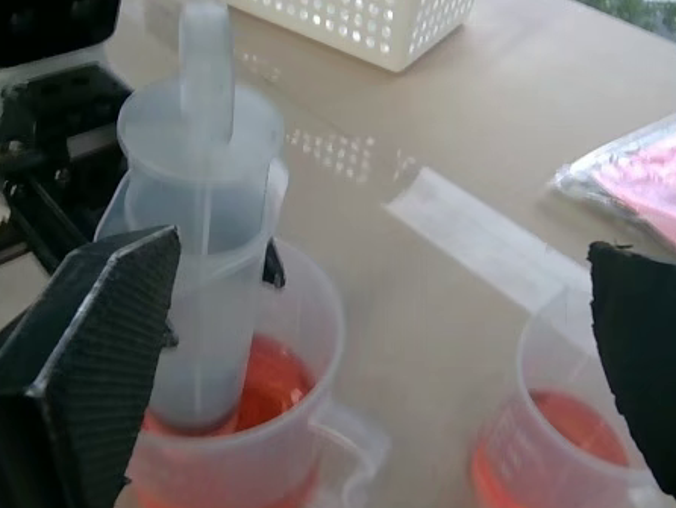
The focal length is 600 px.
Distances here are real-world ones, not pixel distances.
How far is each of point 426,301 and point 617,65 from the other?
34.6 centimetres

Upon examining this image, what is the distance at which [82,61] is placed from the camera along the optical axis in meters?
0.206

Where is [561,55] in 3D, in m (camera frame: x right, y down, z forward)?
(0.205, -0.183, 0.548)

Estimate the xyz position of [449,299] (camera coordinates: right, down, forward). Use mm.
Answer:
(61, 25, 341)

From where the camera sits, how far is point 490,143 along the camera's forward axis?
447mm

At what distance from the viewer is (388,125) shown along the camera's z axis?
457 millimetres

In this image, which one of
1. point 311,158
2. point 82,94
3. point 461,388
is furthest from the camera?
point 311,158

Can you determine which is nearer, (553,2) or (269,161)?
(269,161)

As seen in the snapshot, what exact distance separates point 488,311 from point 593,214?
120 mm

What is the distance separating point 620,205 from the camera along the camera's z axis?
0.400 m

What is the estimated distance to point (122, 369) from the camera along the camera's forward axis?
78 millimetres

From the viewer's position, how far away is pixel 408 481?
0.867 feet

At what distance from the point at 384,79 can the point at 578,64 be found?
0.183 m

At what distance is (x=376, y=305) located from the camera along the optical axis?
33.4 cm

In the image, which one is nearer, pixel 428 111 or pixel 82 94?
pixel 82 94

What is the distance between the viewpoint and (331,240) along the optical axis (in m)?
0.370

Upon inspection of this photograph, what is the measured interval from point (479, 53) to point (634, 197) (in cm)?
21.8

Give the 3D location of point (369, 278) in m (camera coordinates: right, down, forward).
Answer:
(0.016, 0.013, 0.348)

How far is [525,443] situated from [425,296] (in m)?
0.110

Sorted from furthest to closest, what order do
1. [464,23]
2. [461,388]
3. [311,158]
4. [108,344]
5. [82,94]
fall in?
[464,23] → [311,158] → [461,388] → [82,94] → [108,344]

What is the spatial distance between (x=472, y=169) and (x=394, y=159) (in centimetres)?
5.5

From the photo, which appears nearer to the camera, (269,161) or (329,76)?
(269,161)

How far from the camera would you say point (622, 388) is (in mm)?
93
